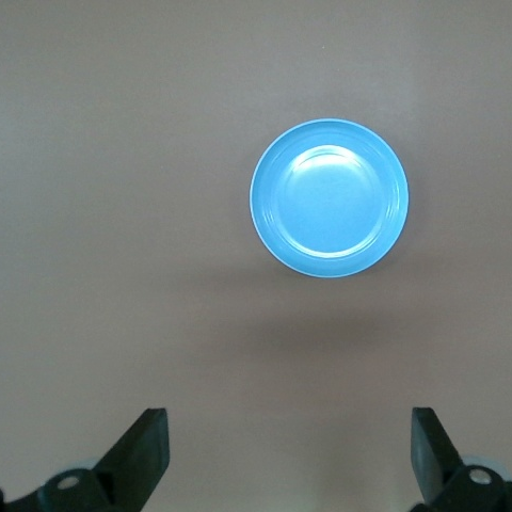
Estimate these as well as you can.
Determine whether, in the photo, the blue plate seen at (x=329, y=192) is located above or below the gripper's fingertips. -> Above.
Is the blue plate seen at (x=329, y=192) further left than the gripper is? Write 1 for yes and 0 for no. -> 0
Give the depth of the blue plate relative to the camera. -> 528 millimetres.
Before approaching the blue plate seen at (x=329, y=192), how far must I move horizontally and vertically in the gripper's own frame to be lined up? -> Right: 25 millimetres, then up: 117 millimetres.
